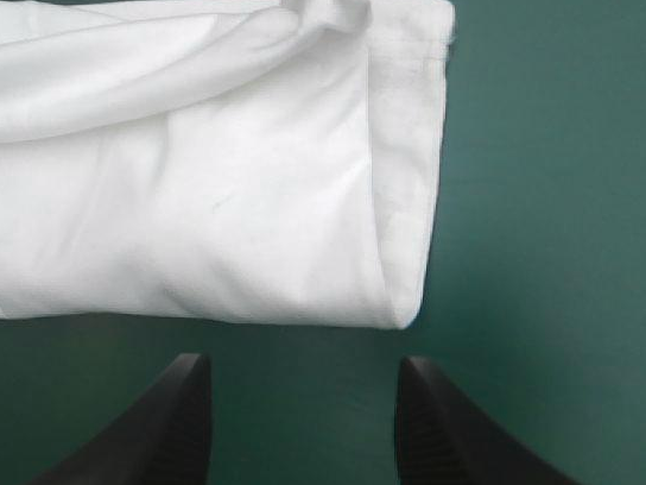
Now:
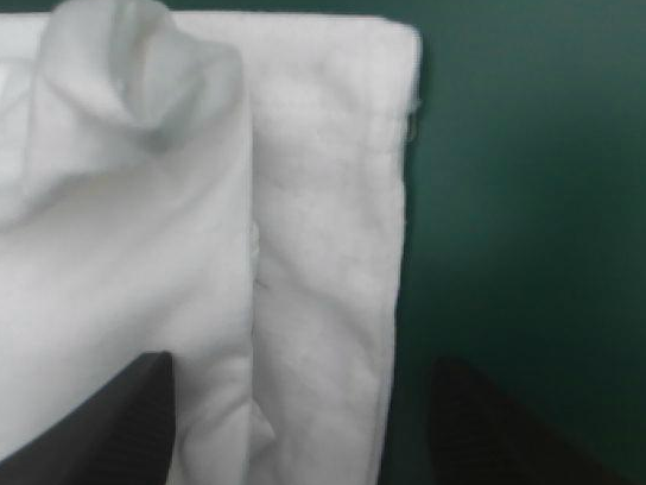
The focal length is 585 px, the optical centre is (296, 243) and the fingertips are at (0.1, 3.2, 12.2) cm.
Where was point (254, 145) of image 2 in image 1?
[369, 56]
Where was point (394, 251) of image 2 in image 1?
[440, 116]
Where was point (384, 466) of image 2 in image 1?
[431, 240]
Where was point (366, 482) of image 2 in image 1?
[423, 245]
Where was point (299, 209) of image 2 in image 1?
[384, 100]
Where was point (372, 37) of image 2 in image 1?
[433, 4]
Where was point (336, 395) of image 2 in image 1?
[403, 204]
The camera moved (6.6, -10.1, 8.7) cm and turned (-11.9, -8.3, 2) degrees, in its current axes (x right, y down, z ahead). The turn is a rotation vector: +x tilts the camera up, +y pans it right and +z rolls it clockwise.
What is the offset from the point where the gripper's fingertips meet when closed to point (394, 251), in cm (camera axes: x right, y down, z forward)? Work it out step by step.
In image 1: (440, 116)
Lens distortion: small
Without the rotation = (440, 116) rotated by (11.9, 8.3, -2) degrees = (541, -37)
Disparity in y = -37 - 251 = -288 px
Pixels from centre = -37 - 243 = -280 px
Depth = (focal length * move down - pixels from centre * move ahead) / disparity = (585 * (-10.1) - (-280) * 8.7) / (-288) = (-5908.5 - (-2436)) / (-288) = -3472.5 / (-288) = 12.1 cm
Right of the camera = (x - centre x) * depth / focal length = (394 - 296) * 12.1 / 585 = 2.0 cm
Down from the camera = (y - centre y) * depth / focal length = (251 - 243) * 12.1 / 585 = 0.2 cm
From the fingertips = (right, down, depth) - fingertips = (2.0, 0.2, 12.1) - (0.1, 3.2, 12.2) = (1.9, -3.0, -0.1) cm
Would closing now pinch that exact spot? no
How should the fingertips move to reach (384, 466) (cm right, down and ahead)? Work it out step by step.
In image 1: (431, 240)
Lens distortion: small
Without the rotation = (431, 240) rotated by (11.9, 8.3, -2) degrees = (526, 107)
Disparity in y = 107 - 466 = -359 px
Pixels from centre = 107 - 243 = -136 px
Depth = (focal length * move down - pixels from centre * move ahead) / disparity = (585 * (-10.1) - (-136) * 8.7) / (-359) = (-5908.5 - (-1183.2)) / (-359) = -4725.3 / (-359) = 13.2 cm
Right of the camera = (x - centre x) * depth / focal length = (384 - 296) * 13.2 / 585 = 2.0 cm
Down from the camera = (y - centre y) * depth / focal length = (466 - 243) * 13.2 / 585 = 5.0 cm
From the fingertips = (right, down, depth) - fingertips = (2.0, 5.0, 13.2) - (0.1, 3.2, 12.2) = (1.9, 1.8, 1.0) cm
Would closing now pinch that exact spot? no
